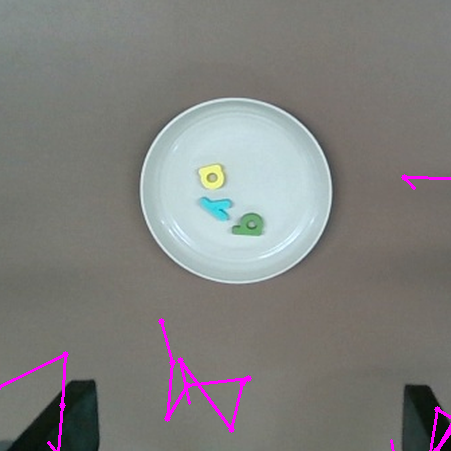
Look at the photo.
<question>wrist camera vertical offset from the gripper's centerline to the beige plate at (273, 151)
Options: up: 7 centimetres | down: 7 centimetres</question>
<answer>up: 7 centimetres</answer>
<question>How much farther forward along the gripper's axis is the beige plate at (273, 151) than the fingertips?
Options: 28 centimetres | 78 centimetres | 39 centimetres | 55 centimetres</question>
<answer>39 centimetres</answer>
